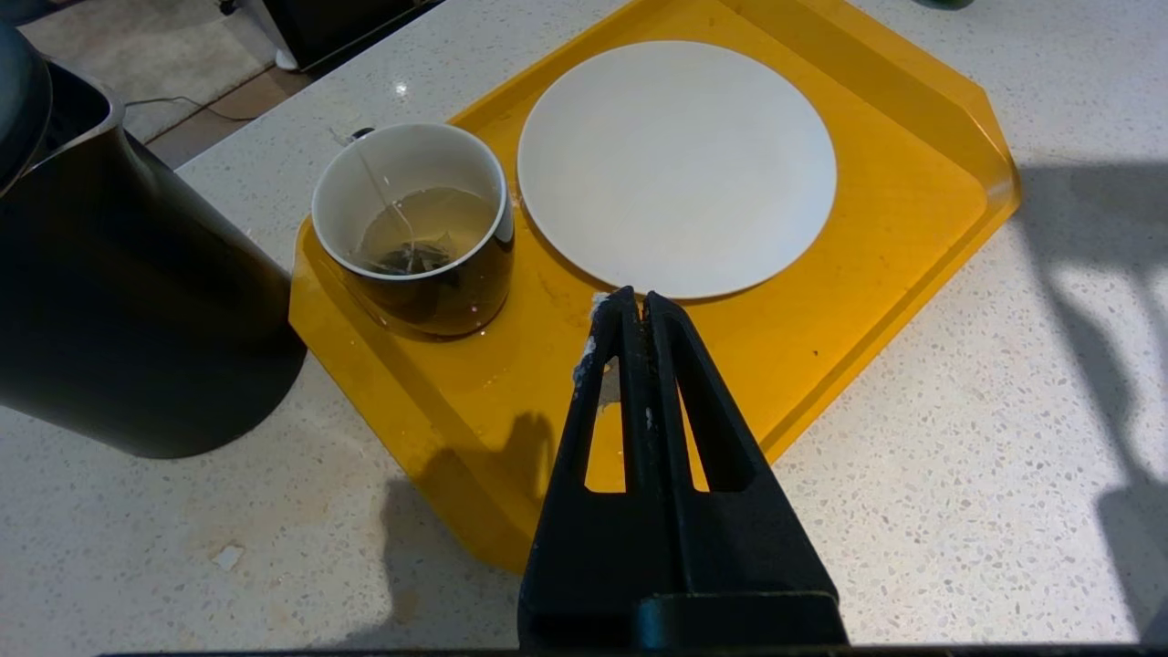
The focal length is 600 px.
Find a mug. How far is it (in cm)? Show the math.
Position in the image: (407, 158)
Edges: (412, 124), (412, 327)
Apparent size = 327 − 124 = 203 px
True size ≈ 9.9 cm
Depth = focal length × true size / apparent size = 600 × 9.9 / 203 = 29.3 cm
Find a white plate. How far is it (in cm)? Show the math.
Position in the image: (679, 156)
Edges: (520, 142), (833, 195)
Apparent size = √((833 − 520)² + (195 − 142)²) = 317 px
True size ≈ 20.0 cm
Depth = focal length × true size / apparent size = 600 × 20.0 / 317 = 37.9 cm
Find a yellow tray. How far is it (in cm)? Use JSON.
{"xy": [460, 400], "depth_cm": 33.0}
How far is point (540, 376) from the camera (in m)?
0.34
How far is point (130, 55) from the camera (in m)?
1.54
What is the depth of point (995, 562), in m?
0.30
